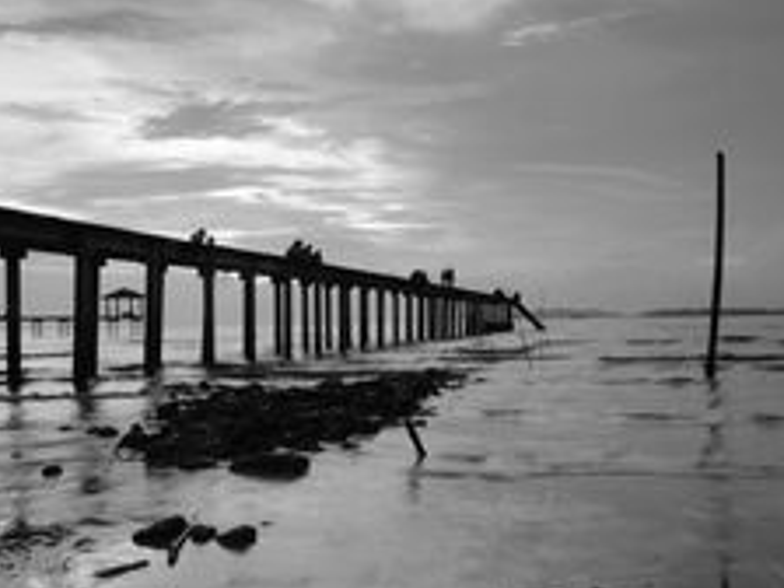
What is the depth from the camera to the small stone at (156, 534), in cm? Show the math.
Opposite edges: (136, 545), (188, 520)
Actual size parallel to the image plane ≈ 38.9 cm
Apparent size = √((188 − 136)² + (545 − 520)²) = 58 px
Focal length ≈ 930 px
Distance from the camera = focal length × actual size / apparent size = 930 × 38.9 / 58 = 623.7 cm
